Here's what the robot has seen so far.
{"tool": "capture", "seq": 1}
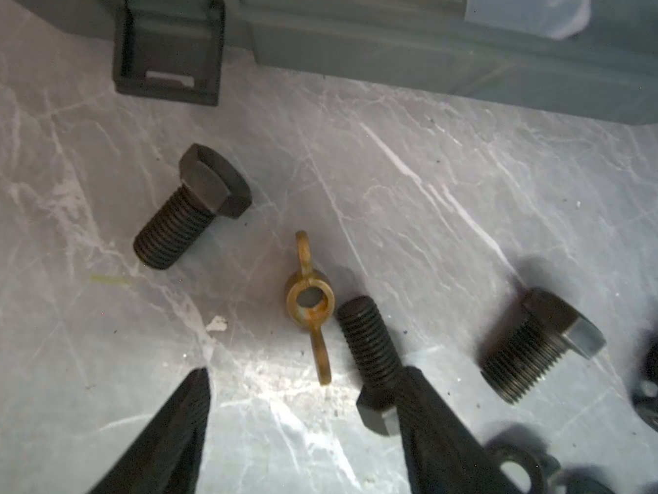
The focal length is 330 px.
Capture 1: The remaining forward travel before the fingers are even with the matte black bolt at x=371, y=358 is 18 millimeters.
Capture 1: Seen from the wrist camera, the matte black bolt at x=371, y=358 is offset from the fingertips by 24 millimeters to the right.
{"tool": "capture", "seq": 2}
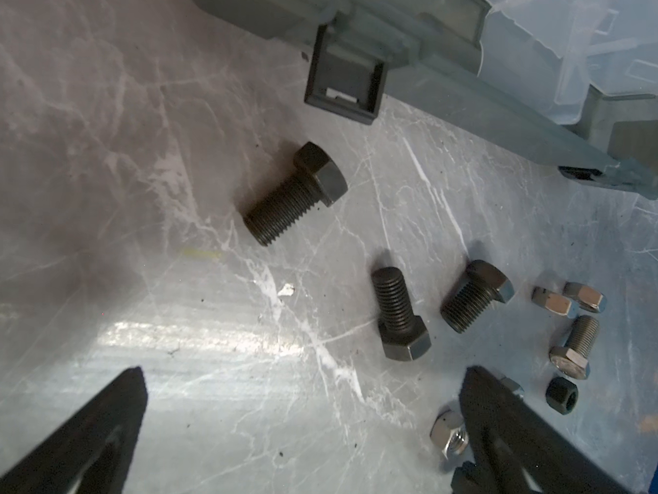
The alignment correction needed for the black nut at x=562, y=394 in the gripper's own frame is 222 millimeters to the right and 178 millimeters down.
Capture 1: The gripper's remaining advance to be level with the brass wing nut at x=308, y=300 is 36 millimeters.
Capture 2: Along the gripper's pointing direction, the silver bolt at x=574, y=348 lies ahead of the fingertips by 128 millimeters.
